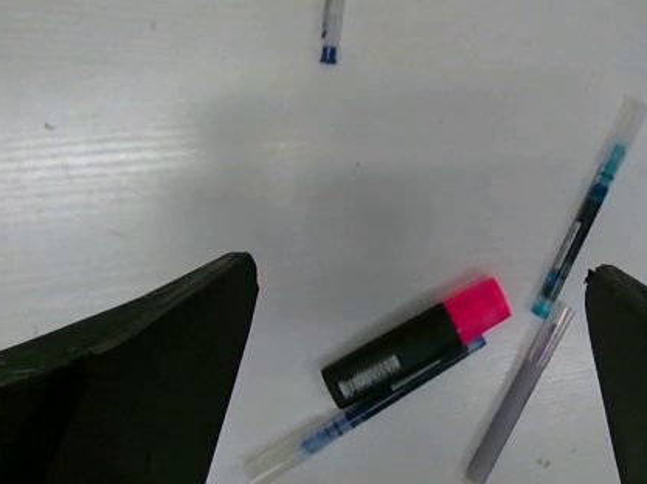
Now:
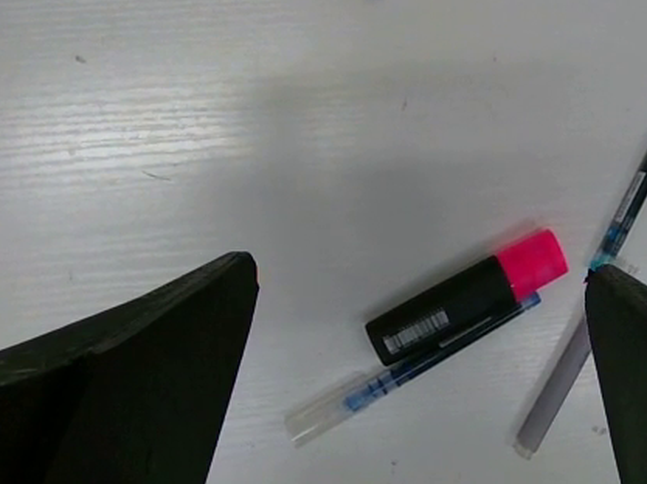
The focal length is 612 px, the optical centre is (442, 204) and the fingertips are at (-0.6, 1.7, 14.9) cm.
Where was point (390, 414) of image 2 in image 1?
[345, 455]
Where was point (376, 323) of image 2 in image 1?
[331, 368]
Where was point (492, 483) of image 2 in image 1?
out of view
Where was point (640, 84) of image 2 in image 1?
[574, 142]
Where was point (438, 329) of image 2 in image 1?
[390, 373]
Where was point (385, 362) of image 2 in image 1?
[340, 405]
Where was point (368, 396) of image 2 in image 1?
[324, 438]
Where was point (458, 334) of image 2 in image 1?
[409, 377]
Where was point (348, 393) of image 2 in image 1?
[305, 436]
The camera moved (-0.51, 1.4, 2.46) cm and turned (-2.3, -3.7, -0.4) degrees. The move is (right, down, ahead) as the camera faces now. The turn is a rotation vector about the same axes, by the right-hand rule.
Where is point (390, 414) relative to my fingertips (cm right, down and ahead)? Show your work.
Match in image 1: (345, 455)
Lens distortion: small
Without the rotation = (345, 455) rotated by (2.3, 3.7, 0.4) degrees = (385, 424)
Parallax in y = 424 − 414 = 10 px
Pixels from centre = 424 − 204 = 220 px
Depth = (focal length × move down − pixels from centre × move ahead) ÷ parallax = (612 × 1.4 − 220 × 2.46) ÷ 10 = (856.8 − 541.2) ÷ 10 = 315.6 ÷ 10 = 31.6 cm
Right of the camera = (x − centre x) × depth ÷ focal length = (390 − 442) × 31.6 ÷ 612 = -2.7 cm
Down from the camera = (y − centre y) × depth ÷ focal length = (414 − 204) × 31.6 ÷ 612 = 10.8 cm
Offset = (right, down, depth) − fingertips = (-2.7, 10.8, 31.6) − (-0.6, 1.7, 14.9) = (-2.1, 9.1, 16.7) cm
Would closing now pinch that exact spot? no
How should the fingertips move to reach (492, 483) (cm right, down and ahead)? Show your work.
Match in image 1: out of view, so can't triangulate
Estimated depth ≈ 33.0 cm
Right of the camera ≈ 2.7 cm
Down from the camera ≈ 15.2 cm
Offset = (right, down, depth) − fingertips = (2.7, 15.2, 33.0) − (-0.6, 1.7, 14.9) = (3.3, 13.5, 18.1) cm
Would closing now pinch that exact spot? no
